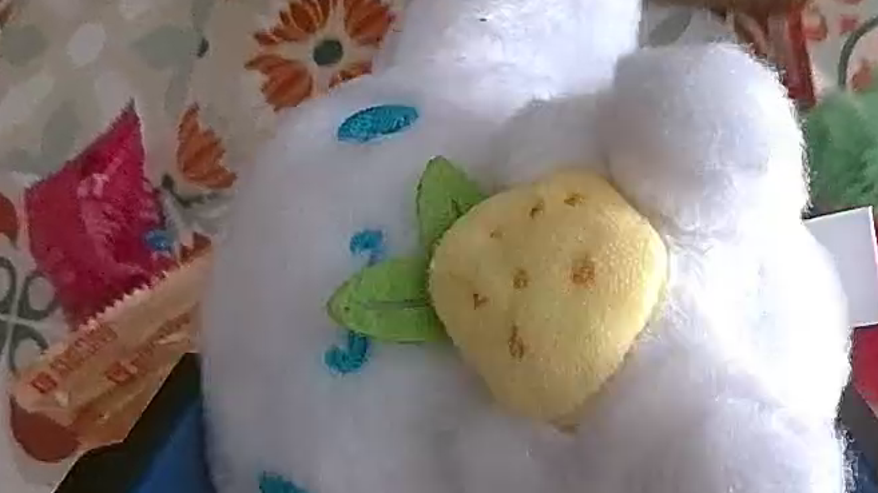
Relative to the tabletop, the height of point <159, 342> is 4 cm.
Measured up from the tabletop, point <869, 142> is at 7 cm.
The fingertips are 9 cm off the tabletop.
